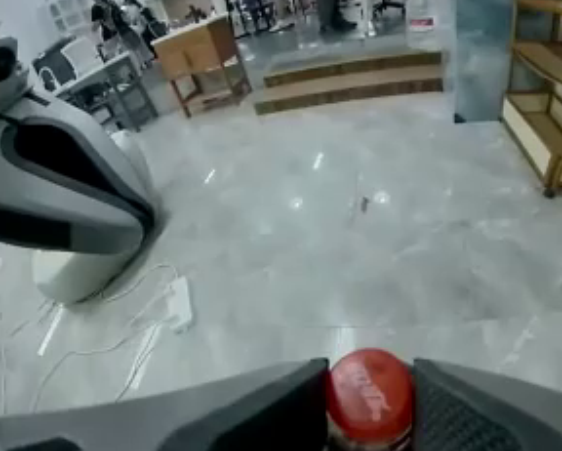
How far away does the soda bottle @ 371,395 sit from the point where this was shot (m)? Number only.
0.097
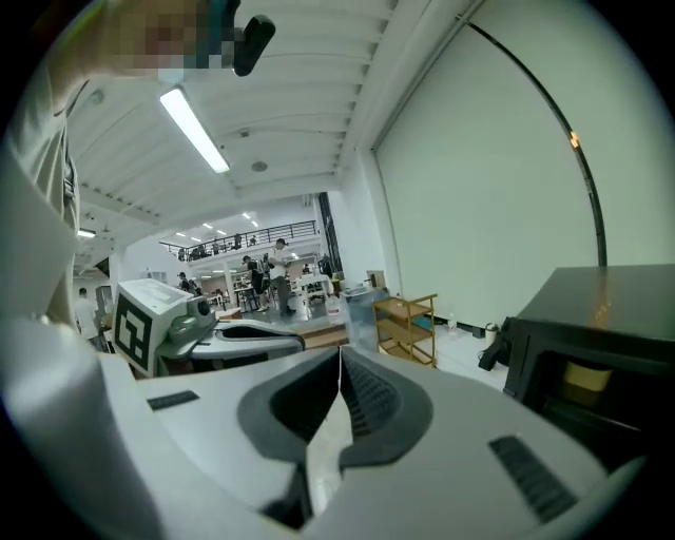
How far away does pixel 290,158 sit from the point where this was shot (m)? Number only.
2.242
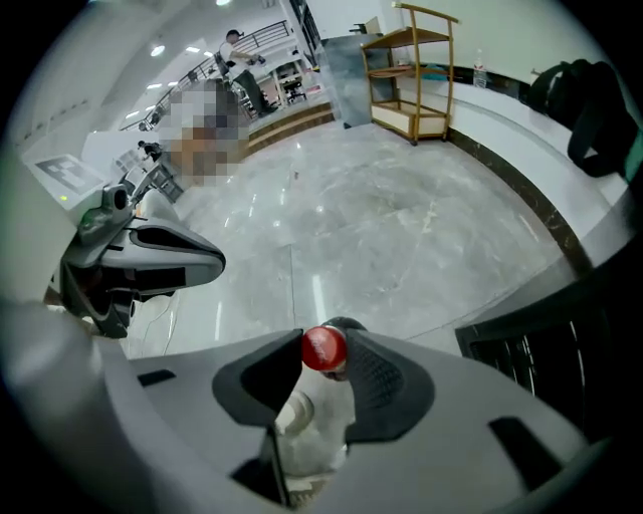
How far away does pixel 314,360 sit from the point where this was shot (m)? Number only.
0.101
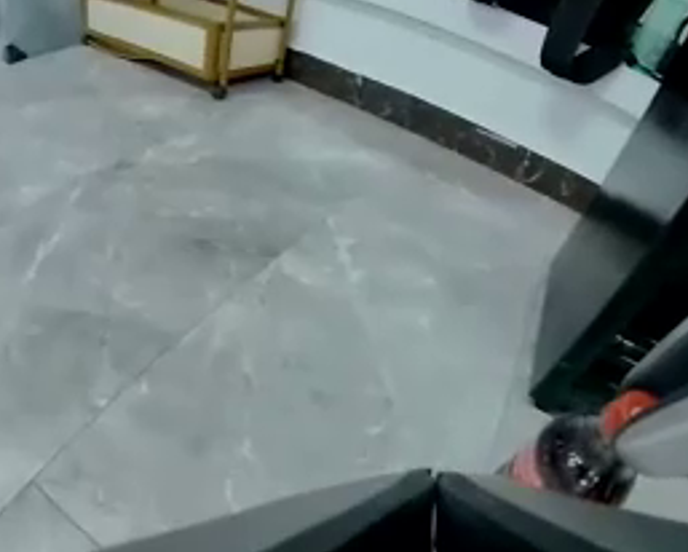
How far away does pixel 558,280 sit from the point where this was shot (m)? Number only.
0.625
